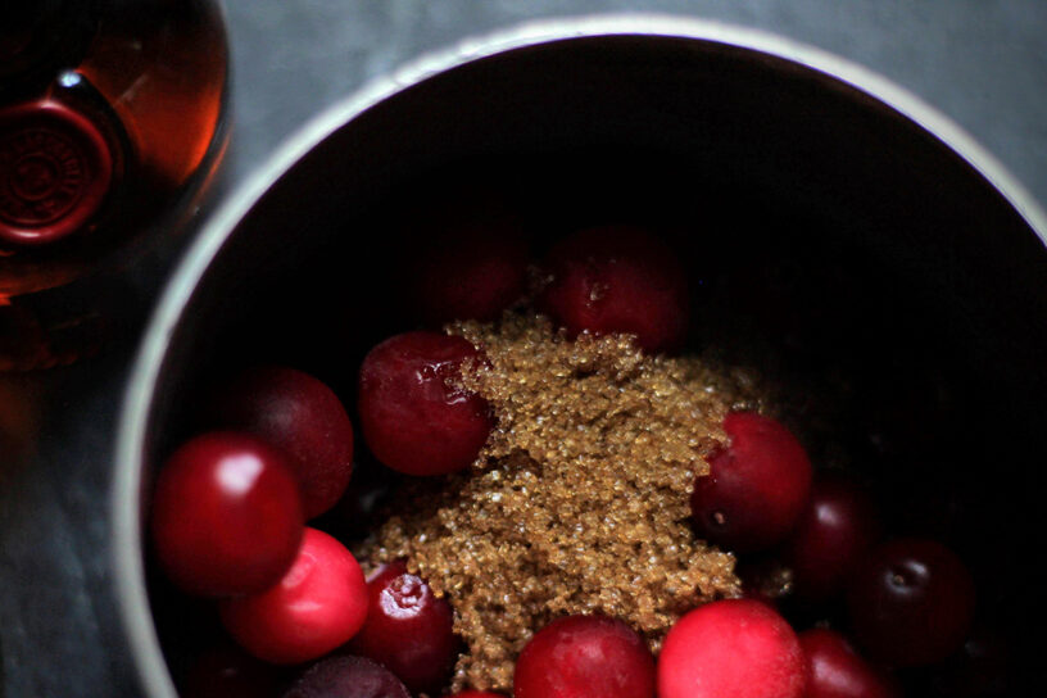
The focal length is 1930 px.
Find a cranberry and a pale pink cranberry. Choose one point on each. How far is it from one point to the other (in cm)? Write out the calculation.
Cranberry: pixel (225, 515), depth ≈ 20.8 cm
Pale pink cranberry: pixel (730, 679), depth ≈ 21.7 cm
Gap across the image ≈ 5.9 cm
Depth gap = 21.7 - 20.8 = 0.9 cm
Total distance = √(gap across the image² + depth gap²) = √(5.9² + 0.9²) = 6.0 cm
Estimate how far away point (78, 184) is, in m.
0.24
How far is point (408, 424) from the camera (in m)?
0.22
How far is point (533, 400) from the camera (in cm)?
22.6
